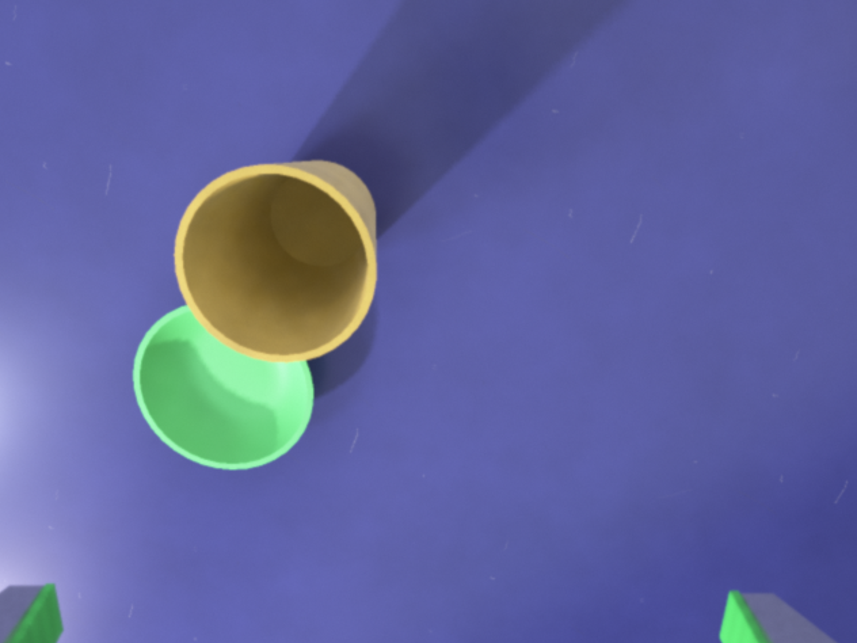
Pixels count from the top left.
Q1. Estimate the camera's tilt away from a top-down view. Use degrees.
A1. Around 20°.

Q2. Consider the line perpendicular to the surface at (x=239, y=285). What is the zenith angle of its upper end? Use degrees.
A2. Around 83°.

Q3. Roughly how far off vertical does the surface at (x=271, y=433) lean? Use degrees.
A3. Around 43°.

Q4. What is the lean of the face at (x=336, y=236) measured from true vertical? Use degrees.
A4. Around 90°.

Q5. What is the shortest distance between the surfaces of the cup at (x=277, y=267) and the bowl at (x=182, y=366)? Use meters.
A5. Around 0.021 m.

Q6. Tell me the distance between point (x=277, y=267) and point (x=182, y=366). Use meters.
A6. Around 0.084 m.

